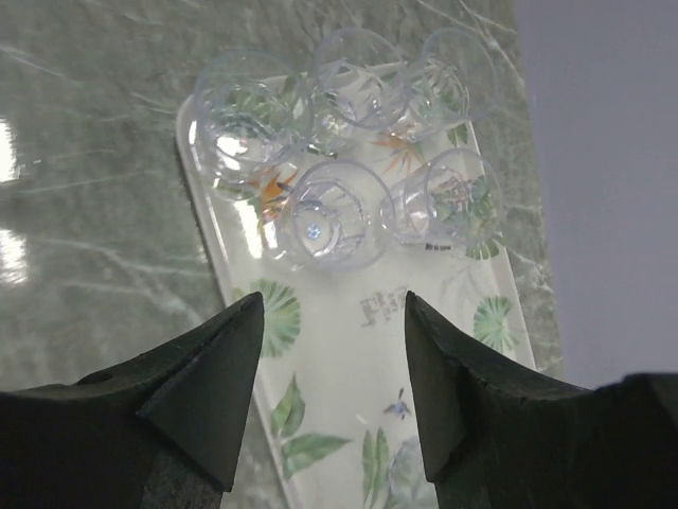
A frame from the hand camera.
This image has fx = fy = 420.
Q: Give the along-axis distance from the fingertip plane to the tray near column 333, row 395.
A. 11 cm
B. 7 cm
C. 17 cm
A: B
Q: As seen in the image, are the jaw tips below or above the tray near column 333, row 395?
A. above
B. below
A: A
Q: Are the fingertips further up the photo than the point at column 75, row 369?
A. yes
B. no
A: A
